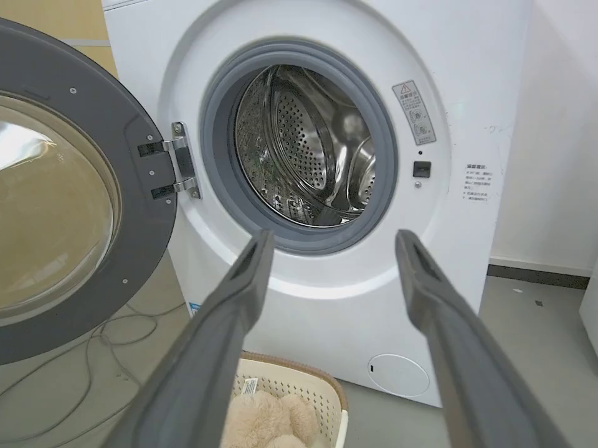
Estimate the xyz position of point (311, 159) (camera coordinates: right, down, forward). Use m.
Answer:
(0.038, -0.186, 0.883)

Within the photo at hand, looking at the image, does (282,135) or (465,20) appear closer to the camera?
(465,20)

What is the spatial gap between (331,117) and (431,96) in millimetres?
474

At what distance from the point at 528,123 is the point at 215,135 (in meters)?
0.751

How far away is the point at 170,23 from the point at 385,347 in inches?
24.65

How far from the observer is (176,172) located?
0.563 metres

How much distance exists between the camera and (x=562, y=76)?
64.3cm

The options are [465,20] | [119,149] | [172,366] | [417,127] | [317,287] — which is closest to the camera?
[172,366]

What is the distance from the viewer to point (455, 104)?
333mm

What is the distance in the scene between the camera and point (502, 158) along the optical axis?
13.14 inches

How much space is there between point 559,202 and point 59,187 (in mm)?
1062

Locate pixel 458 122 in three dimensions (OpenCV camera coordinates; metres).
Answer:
(0.186, -0.119, 0.339)

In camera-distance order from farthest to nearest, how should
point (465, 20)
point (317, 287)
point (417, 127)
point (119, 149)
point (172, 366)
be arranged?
point (317, 287), point (119, 149), point (417, 127), point (465, 20), point (172, 366)

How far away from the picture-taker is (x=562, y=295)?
0.794 meters

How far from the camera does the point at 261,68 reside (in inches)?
17.85

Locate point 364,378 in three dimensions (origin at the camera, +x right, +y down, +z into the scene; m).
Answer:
(0.131, 0.307, 0.598)

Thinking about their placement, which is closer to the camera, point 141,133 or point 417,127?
point 417,127

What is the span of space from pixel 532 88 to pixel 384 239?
601 mm

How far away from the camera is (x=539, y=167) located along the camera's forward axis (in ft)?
2.410

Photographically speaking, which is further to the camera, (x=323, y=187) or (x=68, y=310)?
(x=323, y=187)

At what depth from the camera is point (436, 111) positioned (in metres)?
0.359

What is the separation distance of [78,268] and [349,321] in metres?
0.436

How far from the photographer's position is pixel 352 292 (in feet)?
1.716
